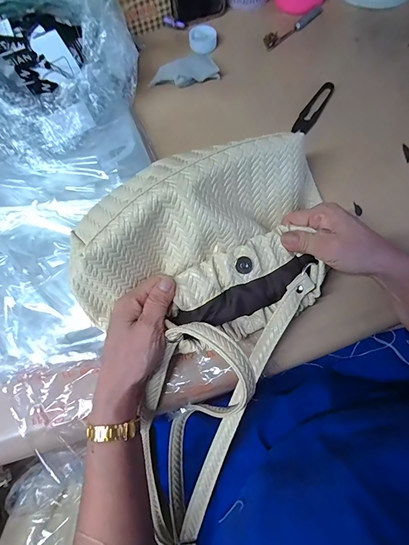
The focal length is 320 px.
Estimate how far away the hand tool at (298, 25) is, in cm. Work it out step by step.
Edges: (263, 43), (322, 10)
Actual size across the view ≈ 10.4 cm
Apparent size = √((322 - 263)² + (43 - 10)²) = 68 px
Distance = focal length · actual size / apparent size = 320 · 10.4 / 68 = 48.9 cm
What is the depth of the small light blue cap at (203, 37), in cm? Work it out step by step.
Edges: (203, 23), (203, 54)
Actual size across the view ≈ 4.7 cm
Apparent size = 54 - 23 = 31 px
Distance = focal length · actual size / apparent size = 320 · 4.7 / 31 = 48.5 cm
